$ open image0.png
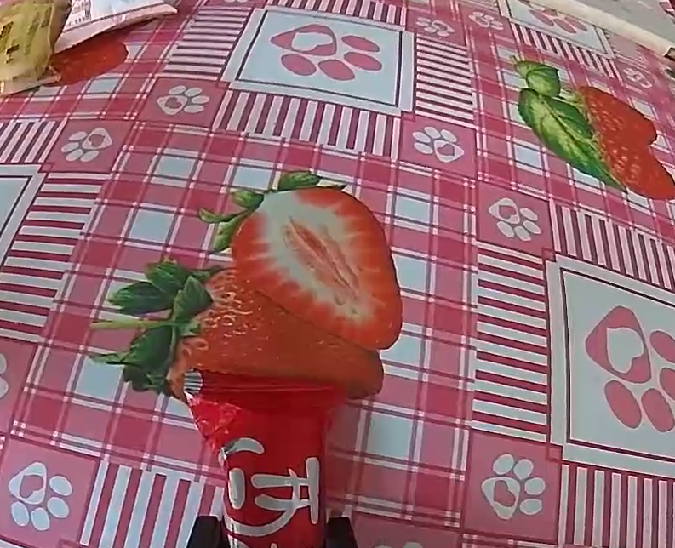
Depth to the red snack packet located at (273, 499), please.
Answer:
101 mm
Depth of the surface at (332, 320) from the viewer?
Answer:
149 mm
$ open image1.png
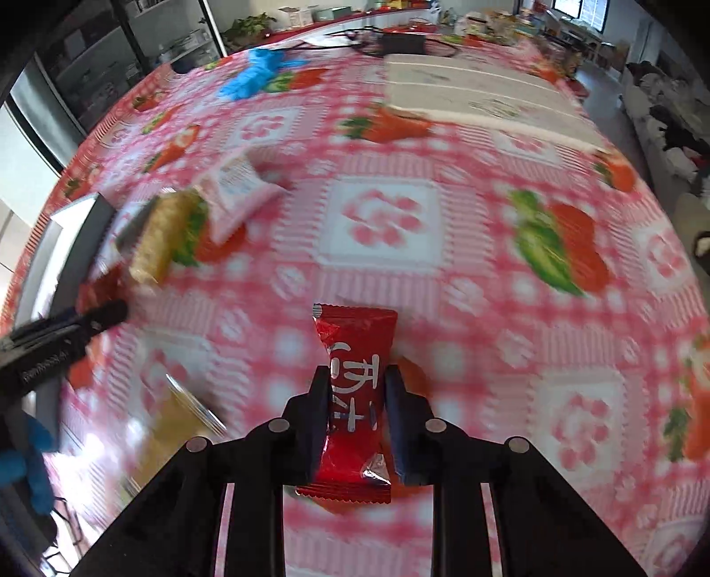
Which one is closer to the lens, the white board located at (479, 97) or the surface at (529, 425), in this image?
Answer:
The surface at (529, 425)
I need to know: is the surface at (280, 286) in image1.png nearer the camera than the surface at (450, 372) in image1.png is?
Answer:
No
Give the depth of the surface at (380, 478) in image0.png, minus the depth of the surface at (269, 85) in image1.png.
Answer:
-135 mm
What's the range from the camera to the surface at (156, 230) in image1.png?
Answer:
164 mm
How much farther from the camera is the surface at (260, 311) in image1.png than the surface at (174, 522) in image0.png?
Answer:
32 mm
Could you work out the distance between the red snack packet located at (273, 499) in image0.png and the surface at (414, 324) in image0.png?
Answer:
70 mm
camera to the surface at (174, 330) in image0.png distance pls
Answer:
141 mm
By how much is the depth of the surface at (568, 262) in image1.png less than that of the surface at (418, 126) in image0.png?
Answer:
61 mm
